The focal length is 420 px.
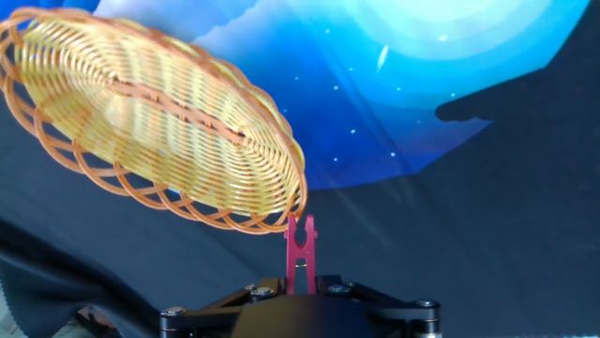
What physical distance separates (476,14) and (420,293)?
0.275m

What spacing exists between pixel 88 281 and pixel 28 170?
0.235 meters

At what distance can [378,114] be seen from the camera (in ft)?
0.875

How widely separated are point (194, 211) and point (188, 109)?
82 mm

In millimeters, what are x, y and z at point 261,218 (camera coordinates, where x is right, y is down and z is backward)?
(-31, 32, -313)

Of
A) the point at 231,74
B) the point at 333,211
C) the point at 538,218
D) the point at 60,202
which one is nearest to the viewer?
the point at 231,74

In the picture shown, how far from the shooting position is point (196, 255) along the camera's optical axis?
468mm

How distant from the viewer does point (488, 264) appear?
1.135ft

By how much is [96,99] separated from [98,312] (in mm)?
457

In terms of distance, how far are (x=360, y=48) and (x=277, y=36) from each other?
0.157 ft

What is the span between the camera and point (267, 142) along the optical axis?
0.287 m

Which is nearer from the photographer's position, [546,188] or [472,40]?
[472,40]

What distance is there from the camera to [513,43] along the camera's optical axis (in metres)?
0.214

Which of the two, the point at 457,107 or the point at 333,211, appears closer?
the point at 457,107

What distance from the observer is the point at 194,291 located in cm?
53.9

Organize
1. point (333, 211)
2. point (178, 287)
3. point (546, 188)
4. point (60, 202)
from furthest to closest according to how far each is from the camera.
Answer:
point (178, 287)
point (60, 202)
point (333, 211)
point (546, 188)

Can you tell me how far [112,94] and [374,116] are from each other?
182 mm

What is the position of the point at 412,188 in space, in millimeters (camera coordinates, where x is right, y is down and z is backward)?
(79, 10, -307)

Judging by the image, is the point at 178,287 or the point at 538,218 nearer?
the point at 538,218

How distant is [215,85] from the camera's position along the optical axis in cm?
26.3

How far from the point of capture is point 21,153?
0.414m

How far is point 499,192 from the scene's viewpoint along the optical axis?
28.9 cm

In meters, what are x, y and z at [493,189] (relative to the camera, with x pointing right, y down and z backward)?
(0.129, 0.010, -0.288)
